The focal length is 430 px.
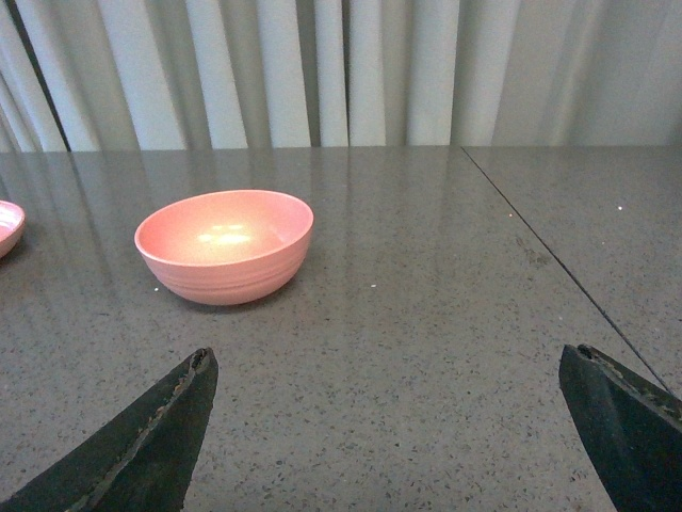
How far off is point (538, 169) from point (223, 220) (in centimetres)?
45.5

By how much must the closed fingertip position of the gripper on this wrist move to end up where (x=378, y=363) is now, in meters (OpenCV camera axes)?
(0.016, 0.043, 0.173)

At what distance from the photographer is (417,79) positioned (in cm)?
67.6

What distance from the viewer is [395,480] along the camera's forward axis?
204 mm

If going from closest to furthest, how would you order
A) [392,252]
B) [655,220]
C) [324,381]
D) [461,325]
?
1. [324,381]
2. [461,325]
3. [392,252]
4. [655,220]

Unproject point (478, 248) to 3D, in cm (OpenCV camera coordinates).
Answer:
(13.1, -1.3, 40.4)

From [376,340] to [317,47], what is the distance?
1.719ft

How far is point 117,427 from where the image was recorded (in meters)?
0.071

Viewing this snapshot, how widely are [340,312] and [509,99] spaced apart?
56.1 centimetres

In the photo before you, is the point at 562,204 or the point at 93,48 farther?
the point at 93,48

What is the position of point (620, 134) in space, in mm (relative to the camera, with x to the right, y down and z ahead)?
(477, -216, 718)

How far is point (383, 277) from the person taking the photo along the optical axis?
36.1cm

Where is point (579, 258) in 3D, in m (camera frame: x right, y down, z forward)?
(0.218, -0.002, 0.387)

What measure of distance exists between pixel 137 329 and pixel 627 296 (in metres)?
0.377

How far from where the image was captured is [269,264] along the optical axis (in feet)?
0.949

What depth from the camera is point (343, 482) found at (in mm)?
204

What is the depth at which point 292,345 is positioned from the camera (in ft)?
0.948

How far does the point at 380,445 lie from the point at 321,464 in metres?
0.033

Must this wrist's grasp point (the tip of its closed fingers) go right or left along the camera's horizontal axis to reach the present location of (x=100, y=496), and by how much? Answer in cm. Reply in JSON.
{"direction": "left", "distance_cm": 4.2}

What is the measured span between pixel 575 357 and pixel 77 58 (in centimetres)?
80.3

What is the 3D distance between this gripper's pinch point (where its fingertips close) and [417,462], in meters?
0.140

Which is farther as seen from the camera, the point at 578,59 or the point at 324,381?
the point at 578,59

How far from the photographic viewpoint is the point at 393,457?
0.704 ft

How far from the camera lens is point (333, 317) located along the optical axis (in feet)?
1.035

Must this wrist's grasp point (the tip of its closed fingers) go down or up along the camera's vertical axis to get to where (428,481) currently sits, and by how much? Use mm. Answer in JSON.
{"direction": "down", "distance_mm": 84}

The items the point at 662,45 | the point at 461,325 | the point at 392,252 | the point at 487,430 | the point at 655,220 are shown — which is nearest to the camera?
the point at 487,430

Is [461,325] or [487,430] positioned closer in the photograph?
[487,430]
